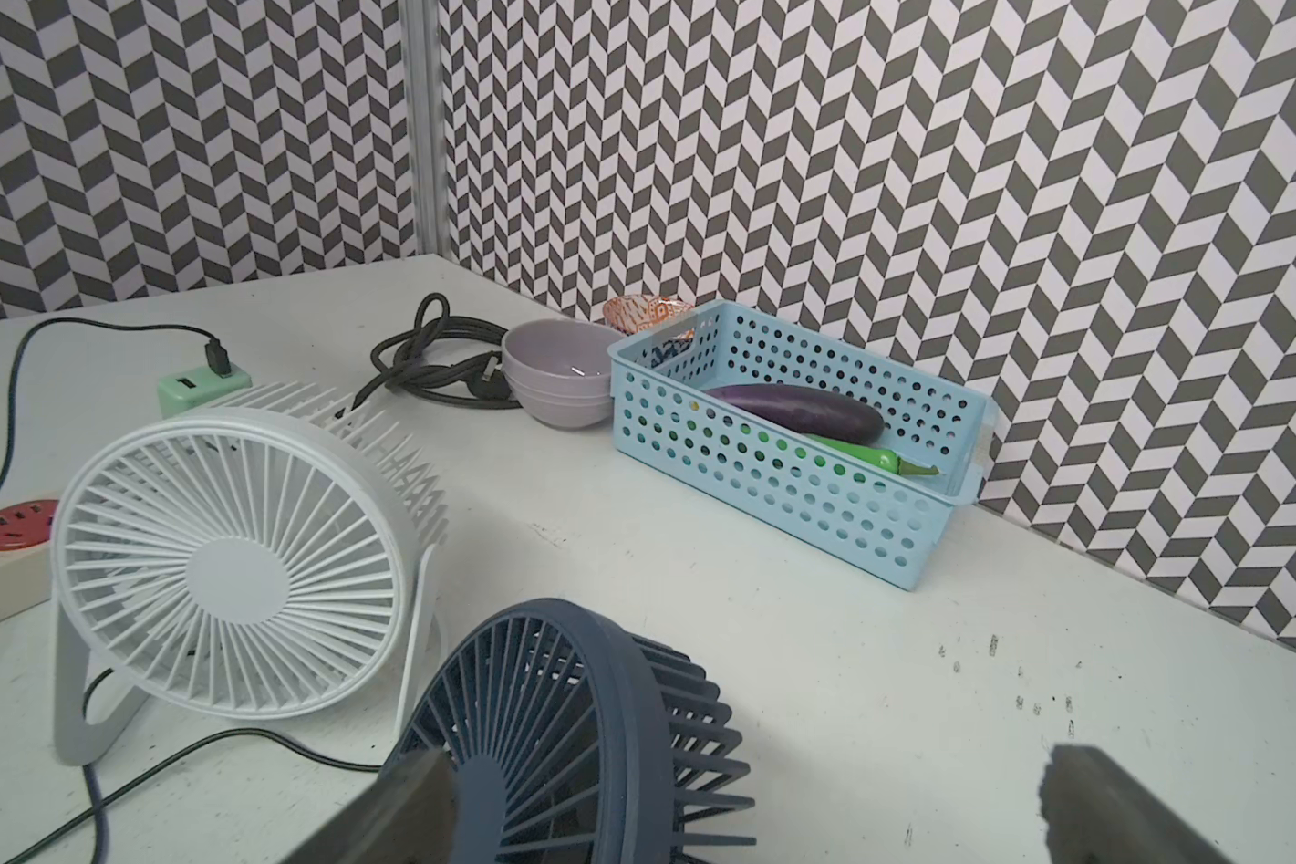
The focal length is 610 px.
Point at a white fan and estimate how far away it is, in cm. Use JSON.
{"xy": [246, 532], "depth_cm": 24.8}
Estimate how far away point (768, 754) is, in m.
0.317
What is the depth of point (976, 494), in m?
0.413
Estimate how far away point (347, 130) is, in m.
0.766
